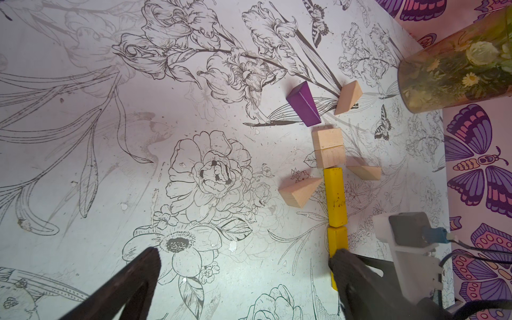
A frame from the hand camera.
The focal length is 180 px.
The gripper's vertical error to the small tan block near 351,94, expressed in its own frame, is 3.6 centimeters up.
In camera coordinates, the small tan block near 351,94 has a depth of 32.6 centimeters.
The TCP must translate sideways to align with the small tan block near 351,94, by 18.8 centimeters to the right.
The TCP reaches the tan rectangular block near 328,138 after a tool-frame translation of 13.5 centimeters to the right, 2.2 centimeters down and 22.0 centimeters forward.
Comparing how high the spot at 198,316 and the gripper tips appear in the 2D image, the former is lower.
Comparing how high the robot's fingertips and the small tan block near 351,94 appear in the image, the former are lower.
